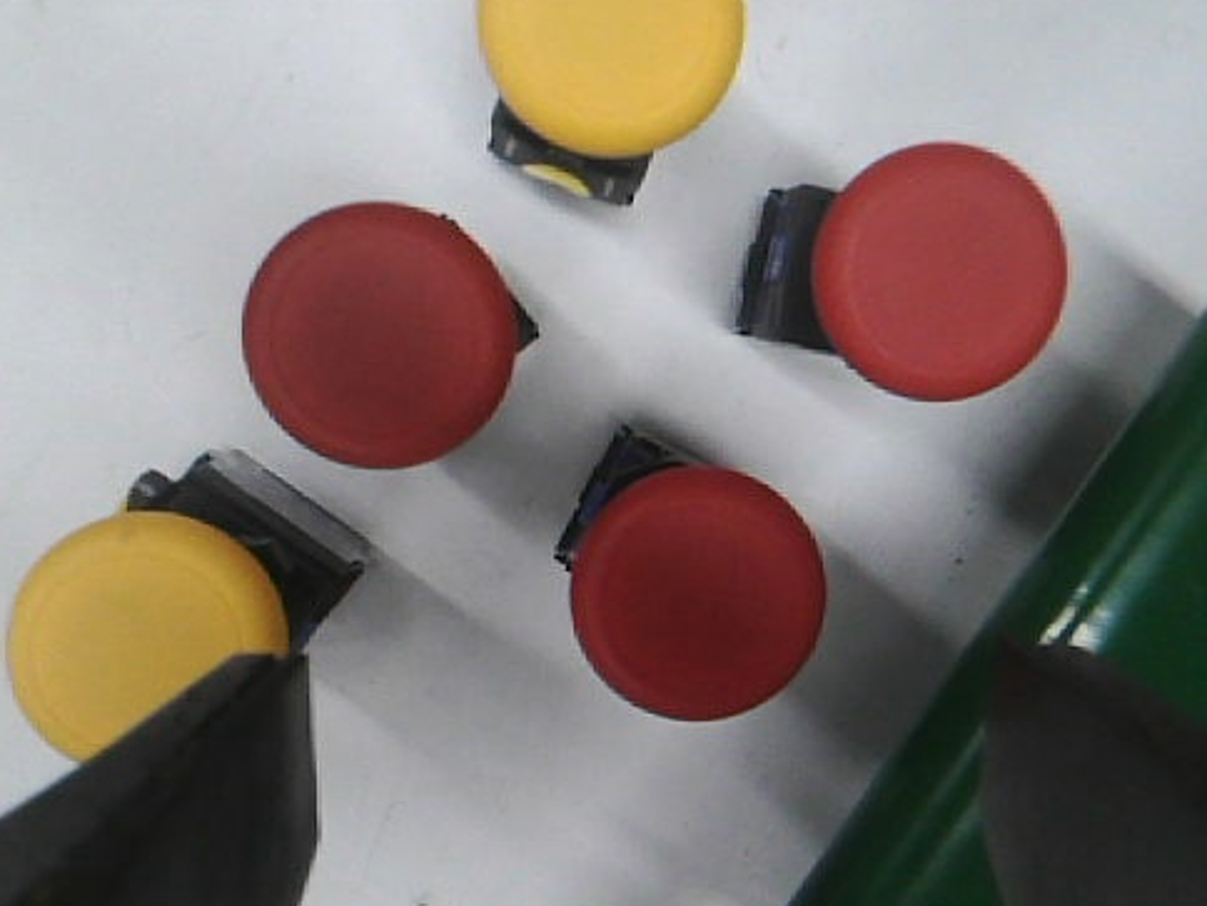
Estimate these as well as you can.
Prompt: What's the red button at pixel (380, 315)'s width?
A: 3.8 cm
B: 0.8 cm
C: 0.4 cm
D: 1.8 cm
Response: A

